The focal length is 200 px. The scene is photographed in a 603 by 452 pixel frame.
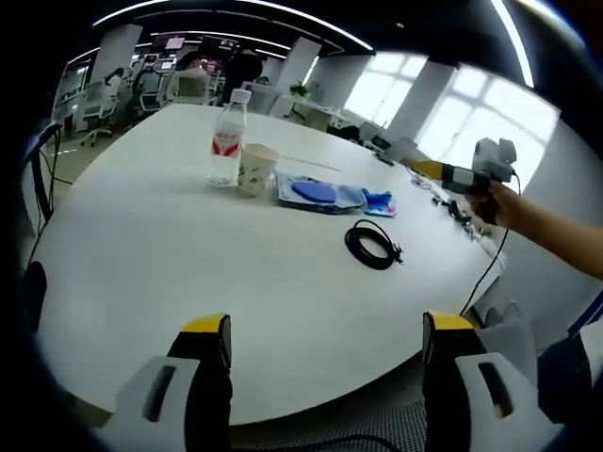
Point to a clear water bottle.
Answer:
(226,137)

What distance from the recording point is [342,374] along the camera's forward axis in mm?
176

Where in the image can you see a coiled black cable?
(372, 246)

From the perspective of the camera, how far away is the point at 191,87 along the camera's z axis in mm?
1492

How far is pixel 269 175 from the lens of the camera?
13.39 inches

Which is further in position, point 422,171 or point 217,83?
point 217,83

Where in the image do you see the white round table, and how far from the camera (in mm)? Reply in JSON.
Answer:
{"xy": [188, 273], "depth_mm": 189}

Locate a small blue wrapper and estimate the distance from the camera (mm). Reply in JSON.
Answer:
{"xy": [379, 201], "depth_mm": 538}

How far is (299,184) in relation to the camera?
0.43m

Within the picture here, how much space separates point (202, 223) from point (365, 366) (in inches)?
11.29

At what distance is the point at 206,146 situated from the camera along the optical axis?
0.42 meters

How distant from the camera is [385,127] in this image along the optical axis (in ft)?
9.79

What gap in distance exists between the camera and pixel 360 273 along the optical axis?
1.026ft

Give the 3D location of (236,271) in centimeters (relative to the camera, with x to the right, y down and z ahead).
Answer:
(-10.3, 4.8, 22.3)

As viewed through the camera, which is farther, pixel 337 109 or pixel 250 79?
pixel 337 109

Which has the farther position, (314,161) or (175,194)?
(314,161)

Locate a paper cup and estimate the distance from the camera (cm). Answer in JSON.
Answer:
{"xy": [257, 169], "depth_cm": 31.3}

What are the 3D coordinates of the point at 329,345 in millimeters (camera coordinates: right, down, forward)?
(9, 128, 200)

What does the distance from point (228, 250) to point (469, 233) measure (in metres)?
1.21

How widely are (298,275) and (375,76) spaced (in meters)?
4.60

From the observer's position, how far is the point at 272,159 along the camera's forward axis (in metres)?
0.31

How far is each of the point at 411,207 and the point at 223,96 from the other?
2.57 metres
